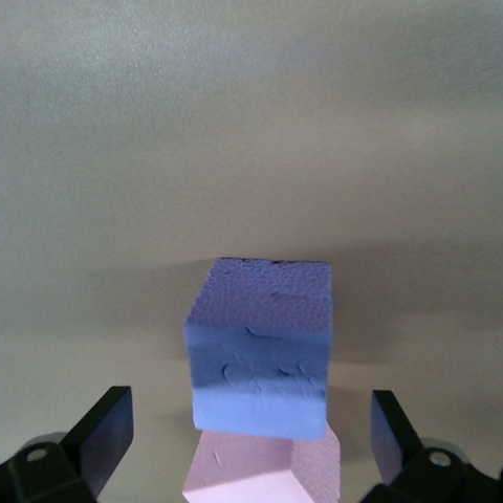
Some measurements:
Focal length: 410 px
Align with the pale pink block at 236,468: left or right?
left
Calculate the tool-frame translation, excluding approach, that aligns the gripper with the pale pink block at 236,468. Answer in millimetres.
11 to the left; 50 down
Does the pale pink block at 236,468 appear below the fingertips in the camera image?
Yes.
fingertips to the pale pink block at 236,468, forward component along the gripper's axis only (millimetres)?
38
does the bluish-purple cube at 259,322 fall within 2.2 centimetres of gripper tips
No.
